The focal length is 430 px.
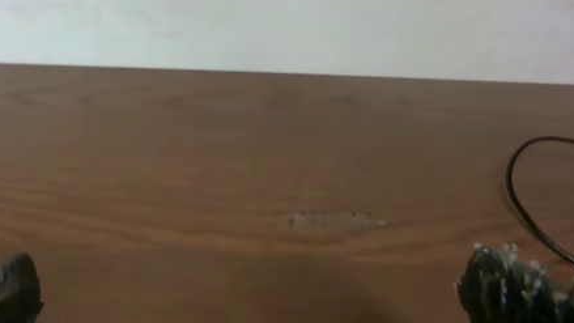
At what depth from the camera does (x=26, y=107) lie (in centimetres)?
47.6

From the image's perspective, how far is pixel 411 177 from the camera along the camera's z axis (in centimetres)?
42.6

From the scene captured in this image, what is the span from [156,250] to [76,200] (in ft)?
0.319

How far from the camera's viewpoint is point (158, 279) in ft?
0.974

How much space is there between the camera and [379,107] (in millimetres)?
540

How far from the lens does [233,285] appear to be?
0.982ft

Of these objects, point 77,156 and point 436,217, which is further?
point 77,156

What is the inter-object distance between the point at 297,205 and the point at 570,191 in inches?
10.30

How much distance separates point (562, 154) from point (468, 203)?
160mm

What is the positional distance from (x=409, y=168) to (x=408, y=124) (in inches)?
3.51

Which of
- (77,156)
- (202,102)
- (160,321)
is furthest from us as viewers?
(202,102)

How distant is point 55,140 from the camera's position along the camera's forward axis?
0.427 meters

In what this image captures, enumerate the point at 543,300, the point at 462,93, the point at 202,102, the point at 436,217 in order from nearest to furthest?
the point at 543,300 < the point at 436,217 < the point at 202,102 < the point at 462,93

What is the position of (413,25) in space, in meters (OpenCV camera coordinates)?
(0.170, -0.184, 0.583)

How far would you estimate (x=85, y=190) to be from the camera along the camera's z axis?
367 millimetres

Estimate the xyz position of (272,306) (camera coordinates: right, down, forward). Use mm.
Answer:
(-10, 97, 289)

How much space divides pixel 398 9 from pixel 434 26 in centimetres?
5.8

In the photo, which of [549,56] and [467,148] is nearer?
[467,148]

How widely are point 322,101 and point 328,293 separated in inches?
11.67

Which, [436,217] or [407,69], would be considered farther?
[407,69]

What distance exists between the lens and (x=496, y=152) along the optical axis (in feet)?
1.560

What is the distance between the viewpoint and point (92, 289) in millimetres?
284

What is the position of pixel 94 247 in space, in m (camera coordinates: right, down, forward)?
(-0.147, 0.066, 0.314)
